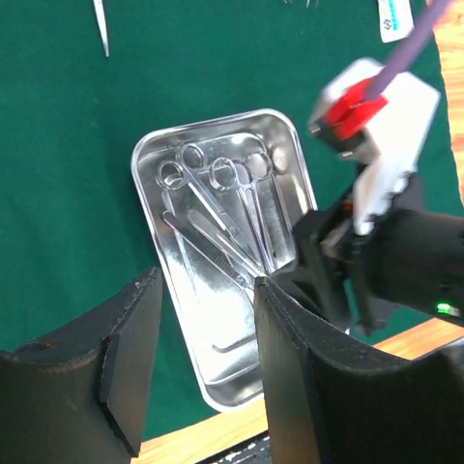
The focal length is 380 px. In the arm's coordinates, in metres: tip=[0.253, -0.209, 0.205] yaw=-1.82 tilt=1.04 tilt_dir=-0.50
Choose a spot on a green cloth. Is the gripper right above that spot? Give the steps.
Green cloth: pixel (18, 126)
Where the gripper would land: (122, 279)
Error right in the picture ≈ -0.089 m
Error up in the picture ≈ 0.119 m
Picture right, in the arm's axes = (cos(yaw), sin(yaw)) = (cos(-1.82), sin(-1.82)) = (-0.247, -0.969)
Picture up, in the arm's axes = (-sin(yaw), cos(yaw)) = (0.969, -0.247)
Move = error right × picture right + error up × picture up = -0.089 × (-0.247, -0.969) + 0.119 × (0.969, -0.247) = (0.137, 0.057) m
New position = tip + move = (0.253, -0.209) + (0.137, 0.057) = (0.390, -0.152) m
Distance to move = √(0.137² + 0.057²) = 0.148 m
Lined up (within 0.02 m)? 0.148 ≥ 0.02, so no
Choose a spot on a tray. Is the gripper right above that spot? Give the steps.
Tray: pixel (209, 289)
Where the gripper would land: (122, 279)
Error right in the picture ≈ 0.082 m
Error up in the picture ≈ -0.008 m
Picture right, in the arm's axes = (cos(yaw), sin(yaw)) = (cos(-1.82), sin(-1.82)) = (-0.247, -0.969)
Picture up, in the arm's axes = (-sin(yaw), cos(yaw)) = (0.969, -0.247)
Move = error right × picture right + error up × picture up = 0.082 × (-0.247, -0.969) + (-0.008) × (0.969, -0.247) = (-0.028, -0.077) m
New position = tip + move = (0.253, -0.209) + (-0.028, -0.077) = (0.225, -0.286) m
Distance to move = √((-0.028)² + (-0.077)²) = 0.082 m
Lined up (within 0.02 m)? 0.082 ≥ 0.02, so no
